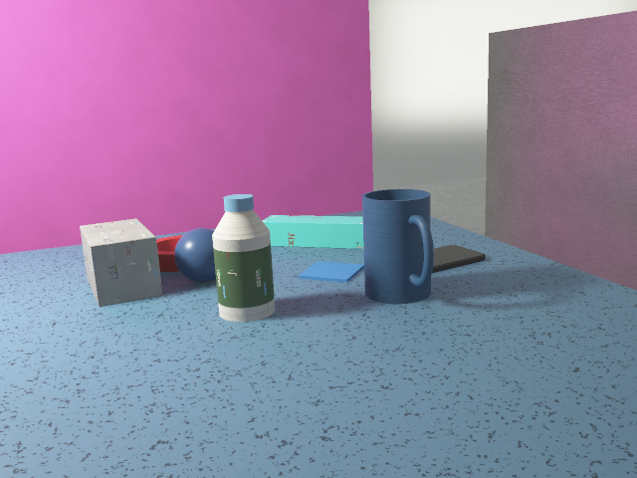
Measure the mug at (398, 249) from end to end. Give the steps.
Actual span ≈ 13.2 cm
Edges: (396, 189), (400, 302)
Span in pixels = √((400 - 396)² + (302 - 189)²) = 113 px
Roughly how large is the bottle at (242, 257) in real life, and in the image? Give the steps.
Actual span ≈ 13.0 cm
Edges: (237, 194), (248, 321)
Span in pixels = √((248 - 237)² + (321 - 194)²) = 127 px
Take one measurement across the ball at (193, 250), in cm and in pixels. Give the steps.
Actual span ≈ 6.3 cm
Edges: (193, 229), (195, 281)
Span in pixels = √((195 - 193)² + (281 - 229)²) = 52 px
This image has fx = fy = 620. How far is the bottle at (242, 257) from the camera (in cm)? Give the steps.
Distance from the camera = focal length × actual span / span in pixels = 620 × 13.0 / 127 = 63.5 cm
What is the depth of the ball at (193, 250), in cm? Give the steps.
Distance from the camera = focal length × actual span / span in pixels = 620 × 6.3 / 52 = 75.1 cm
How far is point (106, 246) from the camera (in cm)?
69.0
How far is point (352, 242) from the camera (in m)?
0.892
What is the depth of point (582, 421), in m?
0.427
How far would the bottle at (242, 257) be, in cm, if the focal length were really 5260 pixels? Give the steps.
Distance from the camera = focal length × actual span / span in pixels = 5260 × 13.0 / 127 = 538.4 cm
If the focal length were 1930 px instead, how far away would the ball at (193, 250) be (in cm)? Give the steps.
Distance from the camera = focal length × actual span / span in pixels = 1930 × 6.3 / 52 = 233.8 cm
